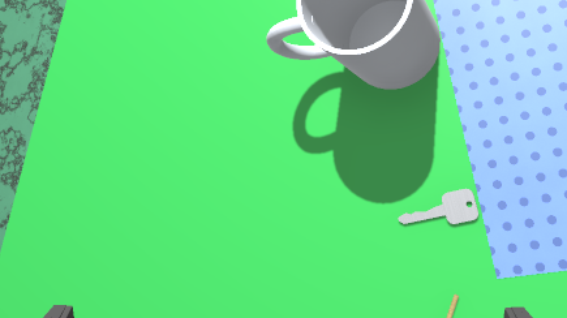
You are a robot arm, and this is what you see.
My fingers vs the mug seen at (361, 14): how far apart, left to right? Round it. Don't use digits.

five centimetres right

my fingertips and the spot at pixel (554, 316), less than 57 centimetres apart?

yes

which way to nudge the arm for the key, left or right

right

Where does the spot at pixel (117, 231) sit laterally compared with the fingertips? Round it. Don't use digits.

fourteen centimetres left

